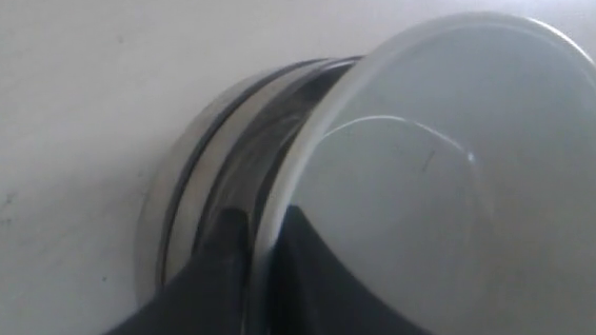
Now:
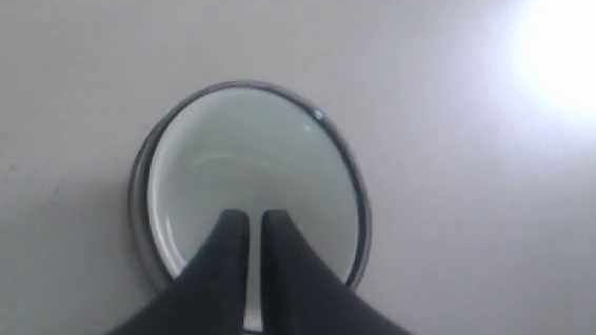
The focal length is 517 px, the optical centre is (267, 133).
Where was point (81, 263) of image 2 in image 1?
[47, 291]
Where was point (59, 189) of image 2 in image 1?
out of view
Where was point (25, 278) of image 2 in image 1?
out of view
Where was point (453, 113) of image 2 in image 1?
[547, 2]
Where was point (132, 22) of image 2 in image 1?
out of view
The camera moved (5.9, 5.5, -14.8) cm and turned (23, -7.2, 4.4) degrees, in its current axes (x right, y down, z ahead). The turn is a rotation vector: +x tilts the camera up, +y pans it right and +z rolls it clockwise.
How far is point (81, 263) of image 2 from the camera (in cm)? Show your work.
Same point in image 1: (47, 291)
Lens distortion: small
Corrected for the turn = (47, 291) rotated by (-23, 7.2, -4.4) degrees = (101, 569)
Parallax in y = 569 - 263 = 306 px
Pixels from centre = 569 - 133 = 436 px
Depth = (focal length × move down - pixels from centre × move ahead) / parallax = (517 × 5.5 - 436 × (-14.8)) / 306 = (2843.5 - (-6452.8)) / 306 = 9296.3 / 306 = 30.4 cm
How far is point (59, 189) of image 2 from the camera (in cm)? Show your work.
Same point in image 1: out of view, so can't triangulate
Depth ≈ 31.7 cm
